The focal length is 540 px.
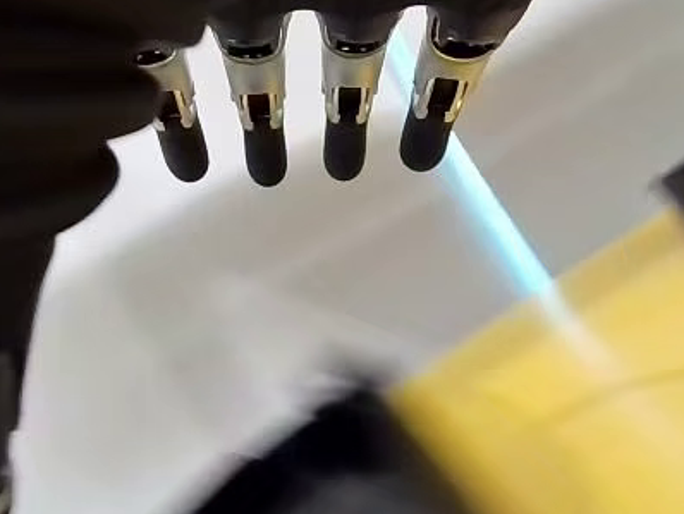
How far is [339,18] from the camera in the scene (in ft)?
0.325

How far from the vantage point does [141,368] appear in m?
0.437

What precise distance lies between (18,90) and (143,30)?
0.015m

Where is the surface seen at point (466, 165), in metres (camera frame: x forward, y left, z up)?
(0.547, -0.124, 0.091)

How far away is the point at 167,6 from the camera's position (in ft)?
0.197

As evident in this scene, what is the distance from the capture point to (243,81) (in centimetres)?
16.4

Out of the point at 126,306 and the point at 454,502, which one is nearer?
the point at 454,502

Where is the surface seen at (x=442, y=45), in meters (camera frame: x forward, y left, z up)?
(0.126, -0.023, 0.049)

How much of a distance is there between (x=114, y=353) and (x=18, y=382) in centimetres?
36.7

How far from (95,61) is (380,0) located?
0.051m

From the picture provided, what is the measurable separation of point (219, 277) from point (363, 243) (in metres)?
0.138

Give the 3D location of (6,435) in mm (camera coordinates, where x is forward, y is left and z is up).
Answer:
(96, 61, -32)

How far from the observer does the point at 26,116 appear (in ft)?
0.185

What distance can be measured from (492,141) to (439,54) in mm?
448

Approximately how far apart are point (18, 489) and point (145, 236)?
8.52 inches

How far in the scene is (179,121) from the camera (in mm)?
178

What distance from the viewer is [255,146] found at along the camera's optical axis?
0.195 meters

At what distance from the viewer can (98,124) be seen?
0.064 metres

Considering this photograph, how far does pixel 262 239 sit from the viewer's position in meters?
0.478
